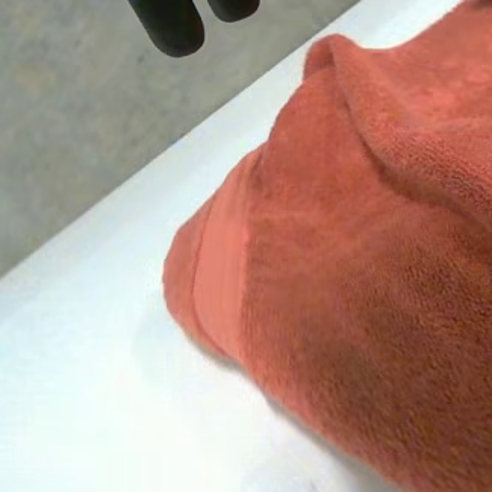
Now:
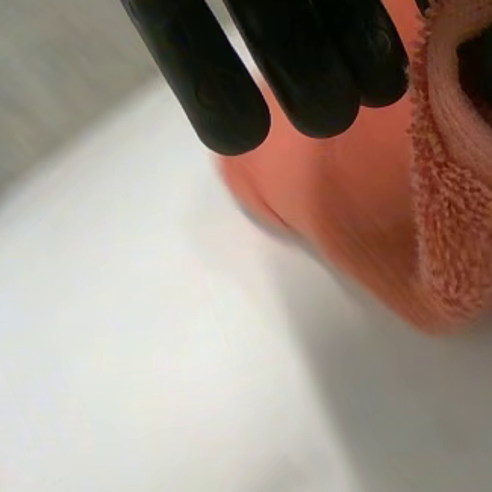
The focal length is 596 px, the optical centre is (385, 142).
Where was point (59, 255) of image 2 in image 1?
[20, 380]
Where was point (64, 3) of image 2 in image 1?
[28, 123]
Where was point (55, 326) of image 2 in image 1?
[13, 458]
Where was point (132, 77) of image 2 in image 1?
[95, 192]
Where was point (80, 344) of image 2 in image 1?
[38, 477]
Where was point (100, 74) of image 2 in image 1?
[63, 187]
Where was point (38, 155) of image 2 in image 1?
[1, 267]
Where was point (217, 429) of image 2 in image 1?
out of view
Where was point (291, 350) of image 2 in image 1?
[224, 479]
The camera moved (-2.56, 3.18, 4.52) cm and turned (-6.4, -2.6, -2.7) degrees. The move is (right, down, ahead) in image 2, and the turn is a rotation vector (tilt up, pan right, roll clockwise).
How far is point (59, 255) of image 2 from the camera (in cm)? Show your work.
Match in image 1: (20, 380)
Lens distortion: too large to triangulate
Estimated depth ≈ 38.9 cm
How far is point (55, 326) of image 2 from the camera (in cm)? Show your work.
Match in image 1: (13, 458)
Lens distortion: too large to triangulate
Estimated depth ≈ 30.4 cm
